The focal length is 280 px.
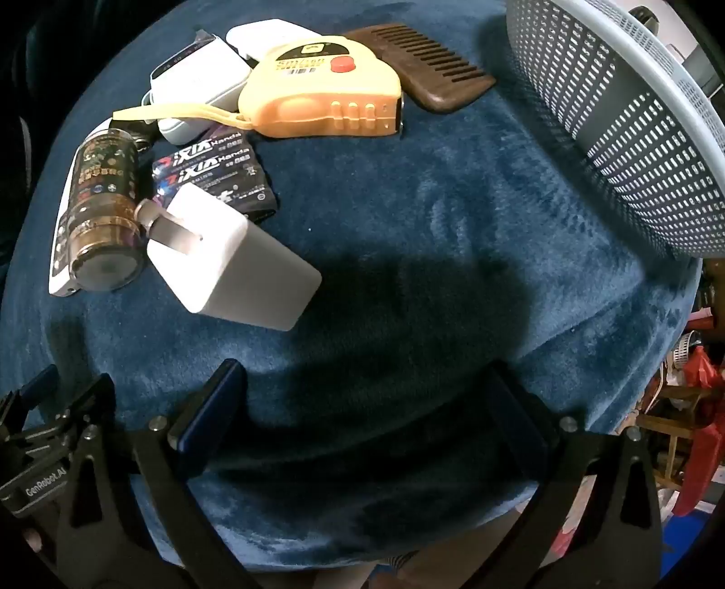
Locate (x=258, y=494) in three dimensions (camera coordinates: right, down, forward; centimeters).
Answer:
(-4.3, 8.8, 8.9)

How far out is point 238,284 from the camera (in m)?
0.066

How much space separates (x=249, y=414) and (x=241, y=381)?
1.4 cm

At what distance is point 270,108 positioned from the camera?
9.8 cm

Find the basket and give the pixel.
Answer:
(635,136)

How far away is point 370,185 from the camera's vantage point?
0.359 feet

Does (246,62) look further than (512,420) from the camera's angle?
Yes

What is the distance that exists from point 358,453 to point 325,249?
0.080m

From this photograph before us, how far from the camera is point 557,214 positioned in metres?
0.100

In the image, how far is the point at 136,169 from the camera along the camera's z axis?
4.34 inches

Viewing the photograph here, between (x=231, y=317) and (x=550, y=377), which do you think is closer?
(x=231, y=317)

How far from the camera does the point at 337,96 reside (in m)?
0.094

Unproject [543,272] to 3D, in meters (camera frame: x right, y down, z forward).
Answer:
(0.078, -0.007, 0.097)

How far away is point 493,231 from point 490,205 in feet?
0.041

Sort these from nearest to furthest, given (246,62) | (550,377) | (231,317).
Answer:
(231,317) → (550,377) → (246,62)

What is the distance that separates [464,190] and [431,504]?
0.438ft

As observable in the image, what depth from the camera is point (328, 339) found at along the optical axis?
0.099 metres

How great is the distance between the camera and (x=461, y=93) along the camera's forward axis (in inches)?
4.26
